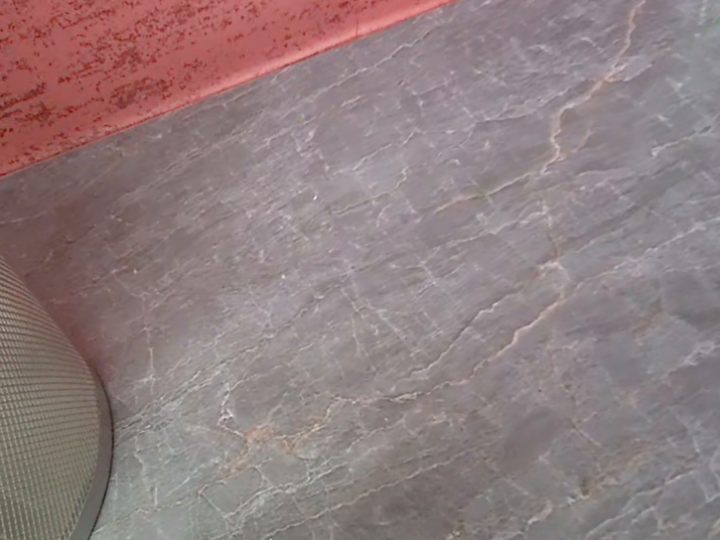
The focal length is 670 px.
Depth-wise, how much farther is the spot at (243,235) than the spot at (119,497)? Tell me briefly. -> Around 4.0 inches deeper.
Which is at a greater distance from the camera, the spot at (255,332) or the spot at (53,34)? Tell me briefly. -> the spot at (53,34)
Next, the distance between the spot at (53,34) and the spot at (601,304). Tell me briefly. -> Best guess: 16.8 inches.
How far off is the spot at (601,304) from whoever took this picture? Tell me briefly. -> 14.3 inches, roughly.
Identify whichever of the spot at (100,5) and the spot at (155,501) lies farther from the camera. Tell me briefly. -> Probably the spot at (100,5).
